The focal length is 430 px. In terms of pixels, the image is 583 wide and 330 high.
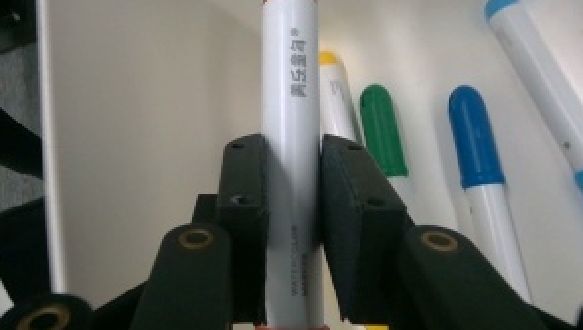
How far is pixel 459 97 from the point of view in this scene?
202mm

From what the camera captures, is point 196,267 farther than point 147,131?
No

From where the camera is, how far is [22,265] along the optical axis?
343mm

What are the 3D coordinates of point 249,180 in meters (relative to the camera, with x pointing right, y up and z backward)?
(-0.008, -0.003, -0.082)

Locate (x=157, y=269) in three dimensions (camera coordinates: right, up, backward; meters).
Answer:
(-0.020, -0.015, -0.062)

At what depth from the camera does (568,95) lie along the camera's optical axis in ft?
0.637

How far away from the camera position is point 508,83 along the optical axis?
0.687ft

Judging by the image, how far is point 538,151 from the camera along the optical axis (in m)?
0.202

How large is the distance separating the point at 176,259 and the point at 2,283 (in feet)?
1.157

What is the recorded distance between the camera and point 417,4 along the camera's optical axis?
0.691 feet

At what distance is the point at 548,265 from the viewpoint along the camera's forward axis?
194 millimetres

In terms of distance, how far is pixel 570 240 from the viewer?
0.638 feet

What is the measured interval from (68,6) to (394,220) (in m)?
0.094

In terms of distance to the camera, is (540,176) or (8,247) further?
(8,247)

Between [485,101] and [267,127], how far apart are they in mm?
145

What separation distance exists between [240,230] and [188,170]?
8.0 cm

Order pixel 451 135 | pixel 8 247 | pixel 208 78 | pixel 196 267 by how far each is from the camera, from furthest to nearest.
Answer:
pixel 8 247
pixel 451 135
pixel 208 78
pixel 196 267

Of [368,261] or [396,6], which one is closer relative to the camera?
[368,261]

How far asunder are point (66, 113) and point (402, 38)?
17.3 cm

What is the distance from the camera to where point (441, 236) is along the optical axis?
0.074 meters

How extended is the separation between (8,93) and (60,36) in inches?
49.28

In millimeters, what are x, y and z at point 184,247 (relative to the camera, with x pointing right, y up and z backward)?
(-17, -13, -67)

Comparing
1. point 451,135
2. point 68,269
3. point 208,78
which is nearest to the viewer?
point 68,269
